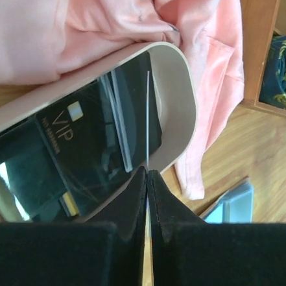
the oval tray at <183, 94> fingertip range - 116 mm.
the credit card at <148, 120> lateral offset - Left 3 mm.
